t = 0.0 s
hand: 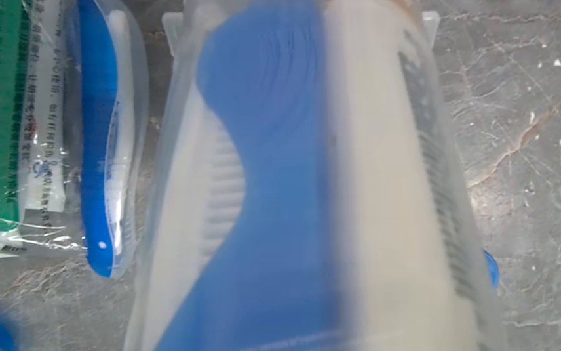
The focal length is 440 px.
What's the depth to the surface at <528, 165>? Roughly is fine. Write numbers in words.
Two hundred twelve millimetres.
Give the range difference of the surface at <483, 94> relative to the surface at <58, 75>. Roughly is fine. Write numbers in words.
Thirty-six millimetres.
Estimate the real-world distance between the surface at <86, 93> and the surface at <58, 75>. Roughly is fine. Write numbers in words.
Eleven millimetres.
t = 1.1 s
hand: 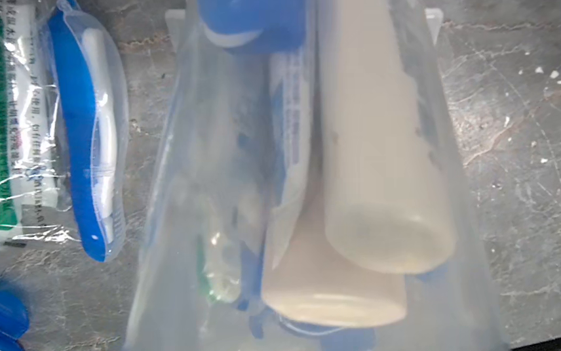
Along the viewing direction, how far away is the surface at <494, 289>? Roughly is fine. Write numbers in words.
Two hundred sixty-three millimetres.
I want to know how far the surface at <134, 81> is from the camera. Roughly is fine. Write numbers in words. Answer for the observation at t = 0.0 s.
One hundred seventy-four millimetres.
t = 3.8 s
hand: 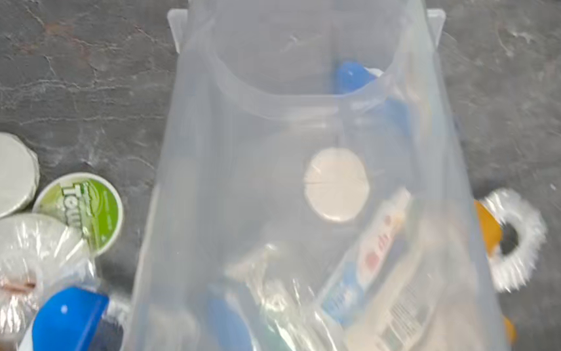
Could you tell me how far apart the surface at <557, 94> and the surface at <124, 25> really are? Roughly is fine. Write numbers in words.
Three hundred thirty-eight millimetres.
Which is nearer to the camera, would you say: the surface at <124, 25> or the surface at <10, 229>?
The surface at <10, 229>.
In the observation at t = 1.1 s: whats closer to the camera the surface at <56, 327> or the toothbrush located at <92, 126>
The toothbrush located at <92, 126>.
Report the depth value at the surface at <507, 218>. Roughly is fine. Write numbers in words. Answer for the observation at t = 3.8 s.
Three hundred six millimetres.
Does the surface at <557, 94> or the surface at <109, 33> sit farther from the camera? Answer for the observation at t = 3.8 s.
The surface at <557, 94>.
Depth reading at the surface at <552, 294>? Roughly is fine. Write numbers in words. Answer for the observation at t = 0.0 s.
Two hundred thirty-four millimetres.
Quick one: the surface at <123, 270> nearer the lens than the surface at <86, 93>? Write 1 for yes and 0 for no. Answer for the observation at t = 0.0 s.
0
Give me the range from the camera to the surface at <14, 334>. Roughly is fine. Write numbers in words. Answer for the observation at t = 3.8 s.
Two hundred forty-one millimetres.
